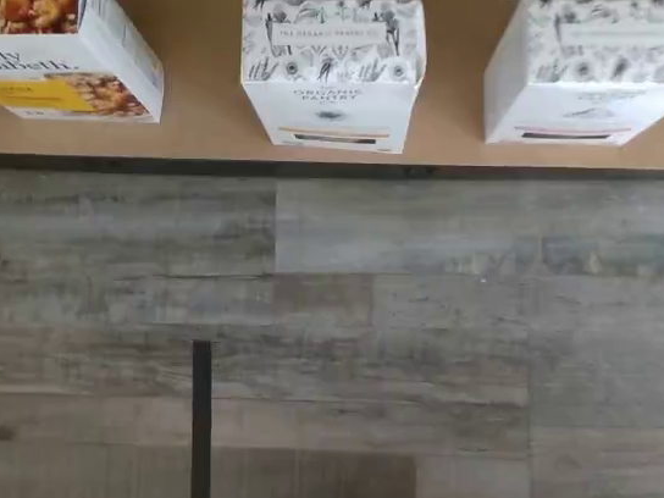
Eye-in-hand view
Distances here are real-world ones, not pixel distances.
The vector from the point at <453, 147> to the point at <471, 469> has a length of 30 centimetres.
The point at <559, 432> is at a depth of 70 centimetres.
The point at <453, 147> lies at roughly 67 centimetres from the camera.
The range from the camera to the point at <188, 466> is 72 centimetres.
The straight-line distance between the point at <579, 358> and the point at <188, 466> is 39 centimetres.
The segment joining the point at <121, 490> and the point at <612, 324> has a length of 50 centimetres.
